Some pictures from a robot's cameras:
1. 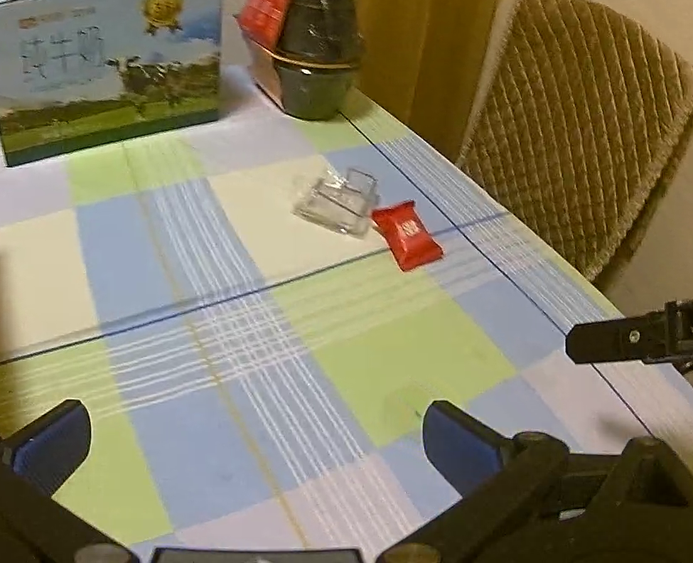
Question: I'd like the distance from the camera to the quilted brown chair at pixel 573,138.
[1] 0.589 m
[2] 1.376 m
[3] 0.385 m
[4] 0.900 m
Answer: 4

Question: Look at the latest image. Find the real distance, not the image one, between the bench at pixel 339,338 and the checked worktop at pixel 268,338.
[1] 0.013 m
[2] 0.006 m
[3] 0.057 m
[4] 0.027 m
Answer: 3

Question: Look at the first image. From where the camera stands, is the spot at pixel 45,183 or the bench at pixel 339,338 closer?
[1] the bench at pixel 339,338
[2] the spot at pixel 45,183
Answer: 1

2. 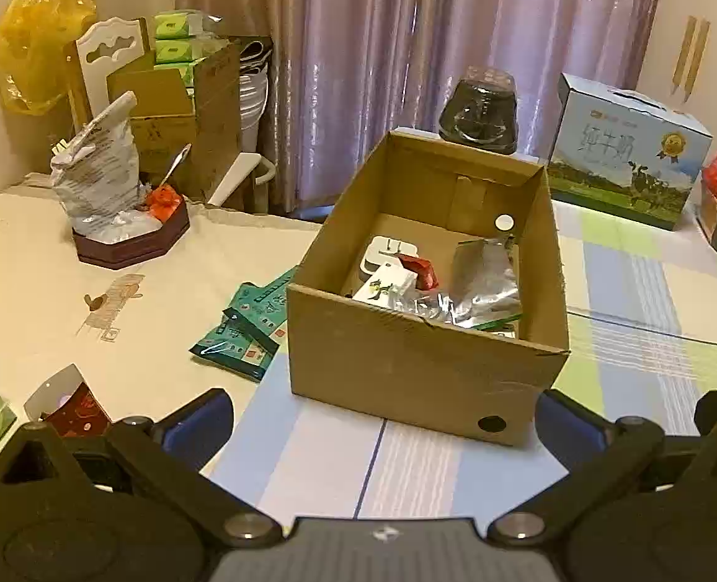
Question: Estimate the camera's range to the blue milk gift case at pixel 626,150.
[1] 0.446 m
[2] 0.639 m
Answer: 2

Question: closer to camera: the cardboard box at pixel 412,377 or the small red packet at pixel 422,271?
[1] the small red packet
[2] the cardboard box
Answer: 2

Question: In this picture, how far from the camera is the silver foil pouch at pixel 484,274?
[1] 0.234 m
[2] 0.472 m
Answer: 2

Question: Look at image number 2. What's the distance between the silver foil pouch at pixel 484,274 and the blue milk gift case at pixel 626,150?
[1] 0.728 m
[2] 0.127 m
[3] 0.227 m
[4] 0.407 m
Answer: 4

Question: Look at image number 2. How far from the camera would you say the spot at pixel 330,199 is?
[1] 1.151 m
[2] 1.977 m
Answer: 2

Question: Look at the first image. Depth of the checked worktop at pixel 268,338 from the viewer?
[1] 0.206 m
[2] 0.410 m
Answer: 2

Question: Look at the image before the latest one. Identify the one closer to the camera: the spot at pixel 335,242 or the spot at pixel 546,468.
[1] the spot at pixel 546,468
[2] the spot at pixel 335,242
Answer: 1

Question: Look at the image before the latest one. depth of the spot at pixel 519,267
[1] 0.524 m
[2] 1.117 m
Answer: 1

